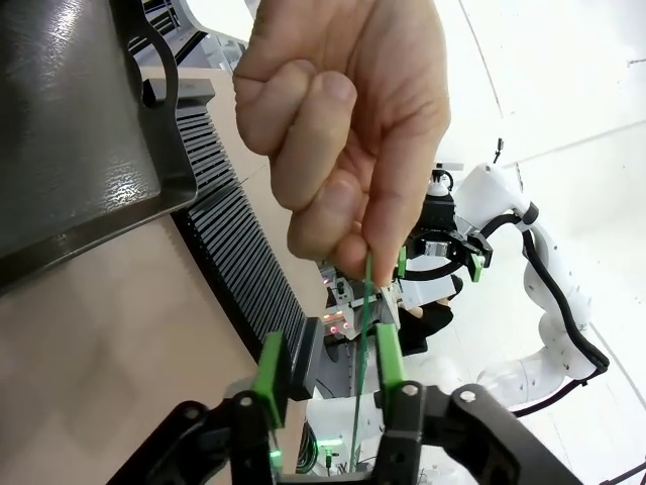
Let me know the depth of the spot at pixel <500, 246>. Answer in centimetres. 435.5
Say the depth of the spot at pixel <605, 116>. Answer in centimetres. 327.8
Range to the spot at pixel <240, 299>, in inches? 18.4
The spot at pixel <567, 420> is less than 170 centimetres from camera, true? No
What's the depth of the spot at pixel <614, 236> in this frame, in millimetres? 3713
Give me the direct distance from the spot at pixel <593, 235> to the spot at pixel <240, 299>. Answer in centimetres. 506.8
